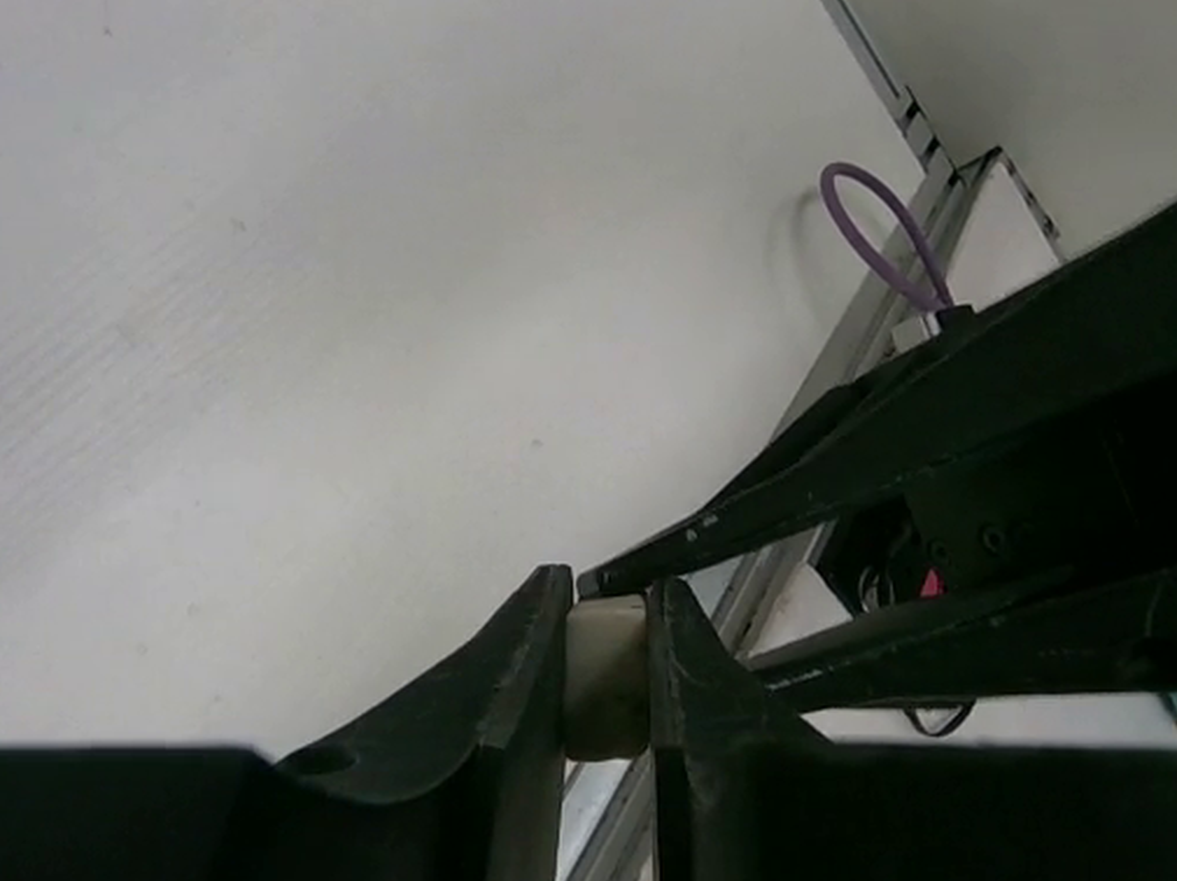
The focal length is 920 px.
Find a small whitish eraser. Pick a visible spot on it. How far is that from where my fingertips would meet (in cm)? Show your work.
Where the fingertips would meet: pixel (606, 591), depth ≈ 14.9 cm
Small whitish eraser: pixel (607, 712), depth ≈ 12.9 cm
Forward = object depth - fingertip depth = 12.9 - 14.9 = -2.0 cm
Right of the fingertips ≈ 0.1 cm
Down from the fingertips ≈ 1.5 cm
Total distance = sqrt(forward^2 + right^2 + down^2) = sqrt((-2.0)^2 + 0.1^2 + 1.5^2) = 2.5 cm
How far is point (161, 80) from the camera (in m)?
0.289
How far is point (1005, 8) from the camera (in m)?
0.622
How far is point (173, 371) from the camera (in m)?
0.277
